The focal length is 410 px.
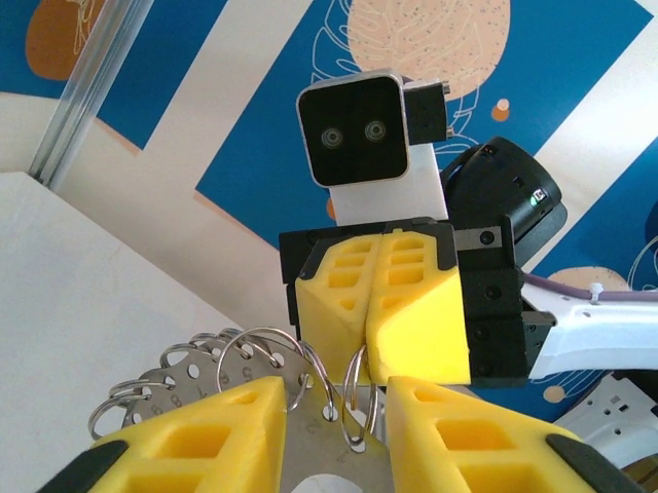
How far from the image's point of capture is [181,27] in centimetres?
64.2

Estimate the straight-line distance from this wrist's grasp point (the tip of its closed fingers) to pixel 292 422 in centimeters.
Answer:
1.6

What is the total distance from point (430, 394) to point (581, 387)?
2.596ft

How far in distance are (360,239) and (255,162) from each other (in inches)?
22.24

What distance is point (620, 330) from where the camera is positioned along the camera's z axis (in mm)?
301

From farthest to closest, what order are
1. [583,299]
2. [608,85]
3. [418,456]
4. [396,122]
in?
[608,85], [583,299], [396,122], [418,456]

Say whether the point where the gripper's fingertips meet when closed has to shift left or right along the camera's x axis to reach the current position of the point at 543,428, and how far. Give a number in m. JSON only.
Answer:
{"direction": "right", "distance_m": 0.034}

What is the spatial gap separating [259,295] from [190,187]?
22.6 centimetres

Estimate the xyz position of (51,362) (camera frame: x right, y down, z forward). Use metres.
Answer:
(-0.292, 0.122, 0.421)

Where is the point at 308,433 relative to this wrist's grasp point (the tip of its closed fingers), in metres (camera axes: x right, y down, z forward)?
(-0.007, 0.012, 0.006)

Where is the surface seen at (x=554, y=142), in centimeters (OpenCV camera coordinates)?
(34.9, -16.1, 62.1)

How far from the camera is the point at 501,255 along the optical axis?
0.171 meters

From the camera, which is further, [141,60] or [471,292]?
[141,60]

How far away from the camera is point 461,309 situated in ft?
0.376

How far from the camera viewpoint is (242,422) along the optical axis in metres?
0.070

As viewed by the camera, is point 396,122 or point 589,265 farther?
point 589,265

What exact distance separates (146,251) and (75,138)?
0.743 feet

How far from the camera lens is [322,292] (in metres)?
0.120

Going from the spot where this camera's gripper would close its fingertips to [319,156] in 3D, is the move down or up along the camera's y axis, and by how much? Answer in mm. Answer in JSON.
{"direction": "up", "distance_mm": 72}

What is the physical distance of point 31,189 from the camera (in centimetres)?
63.2

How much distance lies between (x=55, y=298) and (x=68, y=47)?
1.263ft

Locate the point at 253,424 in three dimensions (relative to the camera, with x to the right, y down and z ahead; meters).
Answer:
(-0.013, 0.031, 0.069)

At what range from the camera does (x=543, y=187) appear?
22.4 centimetres

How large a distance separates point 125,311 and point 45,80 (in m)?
0.378

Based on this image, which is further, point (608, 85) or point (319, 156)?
point (608, 85)

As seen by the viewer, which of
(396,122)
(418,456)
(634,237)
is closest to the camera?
(418,456)

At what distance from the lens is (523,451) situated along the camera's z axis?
60mm
